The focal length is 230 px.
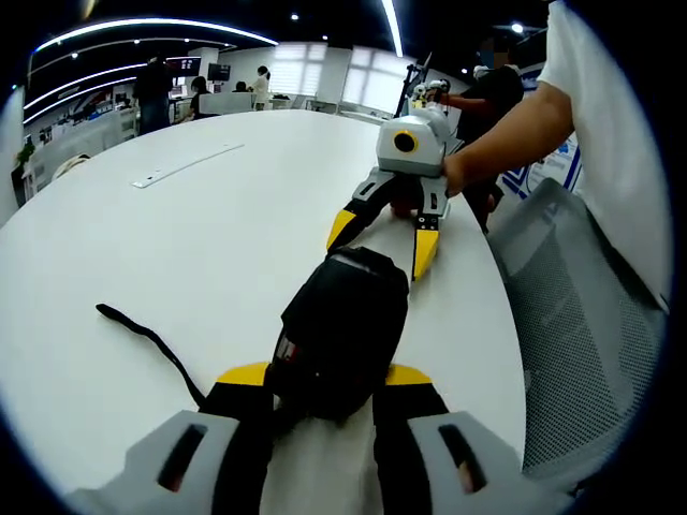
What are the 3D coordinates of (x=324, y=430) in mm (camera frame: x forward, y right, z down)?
(106, -5, 99)

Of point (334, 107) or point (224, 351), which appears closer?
point (224, 351)

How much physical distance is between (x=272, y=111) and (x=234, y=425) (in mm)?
1598

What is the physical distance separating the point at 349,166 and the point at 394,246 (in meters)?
0.281

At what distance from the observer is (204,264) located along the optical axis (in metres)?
0.181

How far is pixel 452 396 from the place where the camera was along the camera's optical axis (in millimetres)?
133

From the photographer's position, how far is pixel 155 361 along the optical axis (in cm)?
10.6

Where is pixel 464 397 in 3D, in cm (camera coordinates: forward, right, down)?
(13.2, 10.2, 10.6)

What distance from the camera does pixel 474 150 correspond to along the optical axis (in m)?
0.266

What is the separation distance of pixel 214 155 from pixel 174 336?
0.421 metres

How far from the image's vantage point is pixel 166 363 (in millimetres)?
109

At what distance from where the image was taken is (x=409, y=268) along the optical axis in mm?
238

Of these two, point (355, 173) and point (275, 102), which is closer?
point (355, 173)

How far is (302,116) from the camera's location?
1.130 meters

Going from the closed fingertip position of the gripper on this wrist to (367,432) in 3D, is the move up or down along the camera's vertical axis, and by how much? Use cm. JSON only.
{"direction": "down", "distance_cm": 4.6}

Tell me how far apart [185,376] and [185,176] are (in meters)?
0.341

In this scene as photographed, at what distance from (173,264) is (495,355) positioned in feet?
1.048

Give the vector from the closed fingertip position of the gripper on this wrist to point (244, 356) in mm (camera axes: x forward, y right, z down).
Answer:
(15, -62, 3)

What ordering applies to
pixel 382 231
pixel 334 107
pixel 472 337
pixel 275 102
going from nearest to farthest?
pixel 472 337 → pixel 382 231 → pixel 275 102 → pixel 334 107

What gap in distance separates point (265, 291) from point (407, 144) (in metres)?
0.205

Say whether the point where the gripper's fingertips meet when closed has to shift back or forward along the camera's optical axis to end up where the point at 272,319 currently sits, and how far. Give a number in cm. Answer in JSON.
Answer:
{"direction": "forward", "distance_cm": 4.3}

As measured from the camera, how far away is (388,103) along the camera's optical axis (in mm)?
4249

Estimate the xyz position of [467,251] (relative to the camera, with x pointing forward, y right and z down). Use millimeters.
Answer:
(301, 202, -16)

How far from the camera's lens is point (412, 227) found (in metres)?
0.311

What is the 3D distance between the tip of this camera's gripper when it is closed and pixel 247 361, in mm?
62

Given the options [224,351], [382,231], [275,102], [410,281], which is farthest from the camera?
[275,102]

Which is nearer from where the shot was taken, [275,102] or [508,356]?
[508,356]
